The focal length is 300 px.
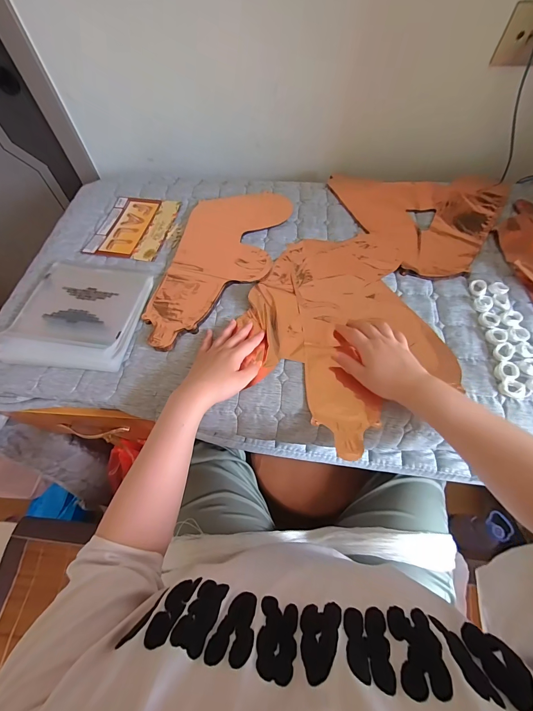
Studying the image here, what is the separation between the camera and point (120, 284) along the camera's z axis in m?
0.577

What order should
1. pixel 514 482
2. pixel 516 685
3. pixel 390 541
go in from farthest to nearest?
pixel 390 541 > pixel 514 482 > pixel 516 685

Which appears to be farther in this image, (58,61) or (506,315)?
(58,61)

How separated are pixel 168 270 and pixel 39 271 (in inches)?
9.98

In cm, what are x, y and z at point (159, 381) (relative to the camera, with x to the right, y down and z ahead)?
(-17.4, 4.2, 49.1)

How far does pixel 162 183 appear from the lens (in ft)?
2.497

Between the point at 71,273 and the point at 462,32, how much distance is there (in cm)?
94.2

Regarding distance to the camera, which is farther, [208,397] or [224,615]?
[208,397]

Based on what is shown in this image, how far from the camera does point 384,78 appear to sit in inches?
27.83

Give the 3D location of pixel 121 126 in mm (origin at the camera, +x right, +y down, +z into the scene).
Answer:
(-385, -608, 800)

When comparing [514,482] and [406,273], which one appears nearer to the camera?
[514,482]

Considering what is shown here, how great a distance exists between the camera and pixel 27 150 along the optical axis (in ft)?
2.930

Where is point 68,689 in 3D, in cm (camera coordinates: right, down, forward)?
(-13.3, 22.5, 20.3)

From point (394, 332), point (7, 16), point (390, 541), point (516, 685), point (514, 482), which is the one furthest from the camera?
point (7, 16)

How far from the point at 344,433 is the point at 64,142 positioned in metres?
1.071

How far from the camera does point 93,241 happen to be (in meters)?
0.660

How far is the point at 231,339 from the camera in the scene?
0.500 m

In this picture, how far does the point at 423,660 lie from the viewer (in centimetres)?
21.2

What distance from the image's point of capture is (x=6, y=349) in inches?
19.72

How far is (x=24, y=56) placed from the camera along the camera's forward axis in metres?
0.697

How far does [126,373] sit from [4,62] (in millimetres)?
837

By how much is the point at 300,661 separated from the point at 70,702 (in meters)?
0.154

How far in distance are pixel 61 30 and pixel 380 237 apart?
0.825 metres
